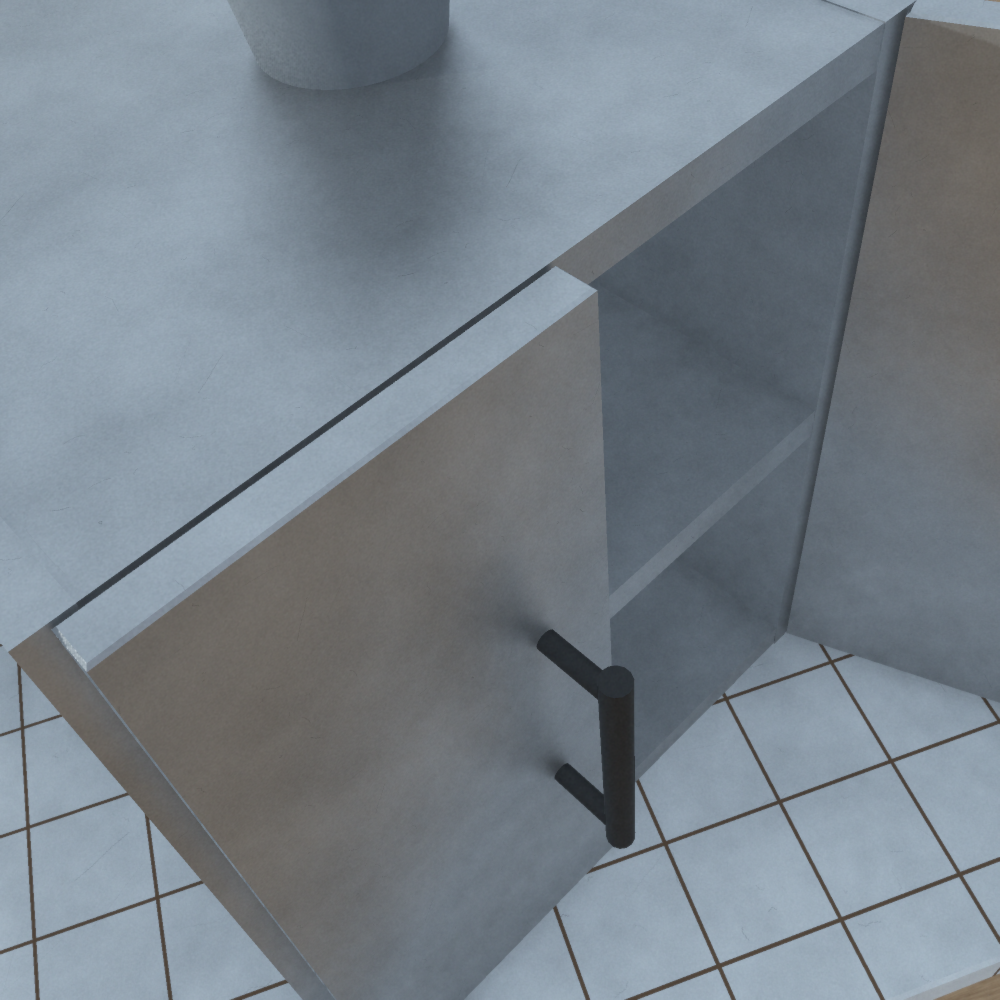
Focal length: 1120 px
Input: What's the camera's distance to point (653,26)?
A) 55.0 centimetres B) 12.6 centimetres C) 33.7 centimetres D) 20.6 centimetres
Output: C
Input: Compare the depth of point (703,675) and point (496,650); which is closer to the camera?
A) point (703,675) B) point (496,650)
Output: B
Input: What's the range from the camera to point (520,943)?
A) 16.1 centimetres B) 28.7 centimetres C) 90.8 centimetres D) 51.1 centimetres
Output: D
